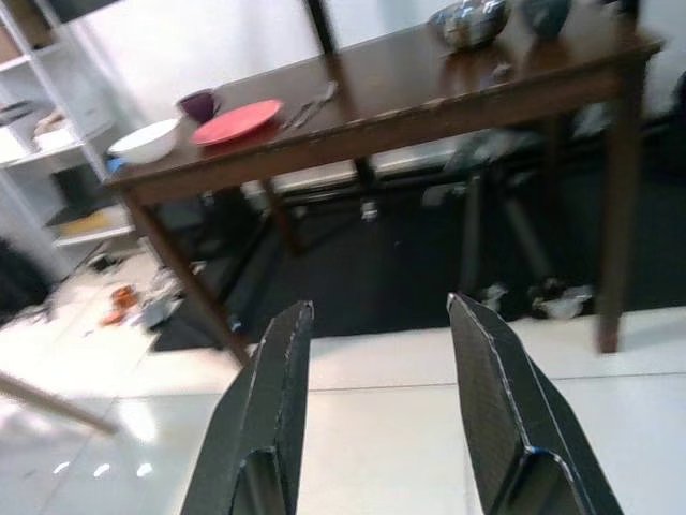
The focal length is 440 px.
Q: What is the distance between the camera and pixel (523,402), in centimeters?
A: Approx. 7.4 cm.
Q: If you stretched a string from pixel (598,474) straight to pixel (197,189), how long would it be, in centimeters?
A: Approx. 90.4 cm.
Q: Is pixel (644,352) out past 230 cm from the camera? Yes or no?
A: No.
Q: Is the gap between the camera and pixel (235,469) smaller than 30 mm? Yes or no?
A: No.
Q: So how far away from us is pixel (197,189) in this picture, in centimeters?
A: Approx. 88.7 cm.
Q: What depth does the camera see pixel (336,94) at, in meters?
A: Approx. 0.891 m.
